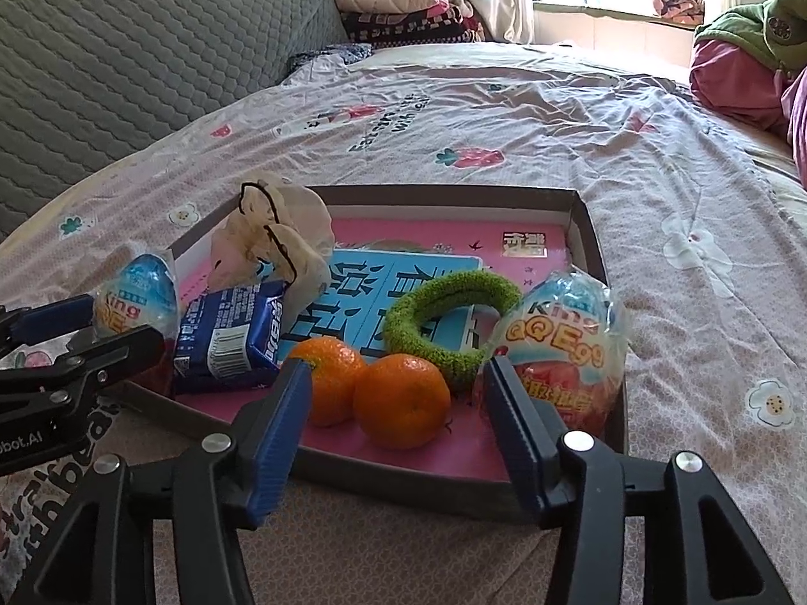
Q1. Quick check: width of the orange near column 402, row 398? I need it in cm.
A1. 3.7 cm.

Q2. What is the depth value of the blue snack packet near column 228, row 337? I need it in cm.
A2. 17.9 cm.

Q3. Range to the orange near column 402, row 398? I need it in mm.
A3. 139 mm.

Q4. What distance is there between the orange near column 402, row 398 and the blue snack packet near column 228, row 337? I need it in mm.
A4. 96 mm.

